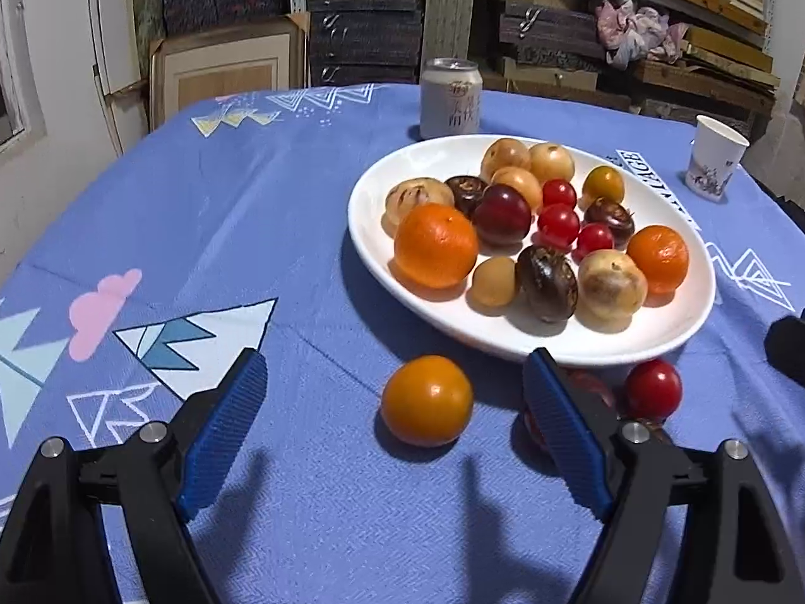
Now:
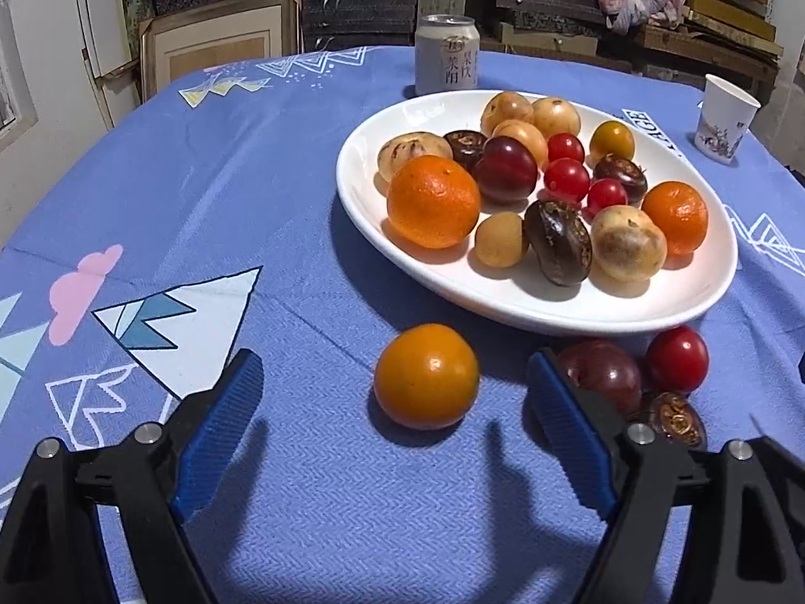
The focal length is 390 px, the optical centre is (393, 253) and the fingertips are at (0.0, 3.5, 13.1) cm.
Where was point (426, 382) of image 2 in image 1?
[427, 405]
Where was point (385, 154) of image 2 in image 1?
[392, 199]
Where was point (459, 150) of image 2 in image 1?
[461, 195]
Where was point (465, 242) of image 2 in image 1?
[463, 283]
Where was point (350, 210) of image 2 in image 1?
[359, 249]
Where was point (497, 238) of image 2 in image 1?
[492, 280]
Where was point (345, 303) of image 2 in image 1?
[354, 334]
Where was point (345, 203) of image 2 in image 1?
[355, 242]
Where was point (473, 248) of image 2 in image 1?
[470, 288]
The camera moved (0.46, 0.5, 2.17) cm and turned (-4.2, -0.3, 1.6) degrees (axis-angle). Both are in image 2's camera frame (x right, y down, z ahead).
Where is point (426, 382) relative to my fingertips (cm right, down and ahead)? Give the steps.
In image 1: (427, 405)
Lens distortion: too large to triangulate
Depth by eye ≈ 12.4 cm
Right of the camera ≈ 1.1 cm
Down from the camera ≈ 4.3 cm
From the fingertips = (right, down, depth) - fingertips = (1.1, 4.3, 12.4) - (0.0, 3.5, 13.1) = (1.1, 0.8, -0.7) cm
Between the fingers? yes
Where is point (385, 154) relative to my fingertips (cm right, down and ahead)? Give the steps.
In image 1: (392, 199)
Lens distortion: too large to triangulate
Depth by eye ≈ 22.4 cm
Right of the camera = (x - centre x) * depth / focal length = (385 - 393) * 22.4 / 390 = -0.5 cm
Down from the camera = (y - centre y) * depth / focal length = (154 - 253) * 22.4 / 390 = -5.7 cm
From the fingertips = (right, down, depth) - fingertips = (-0.5, -5.7, 22.4) - (0.0, 3.5, 13.1) = (-0.5, -9.2, 9.3) cm
Between the fingers? no
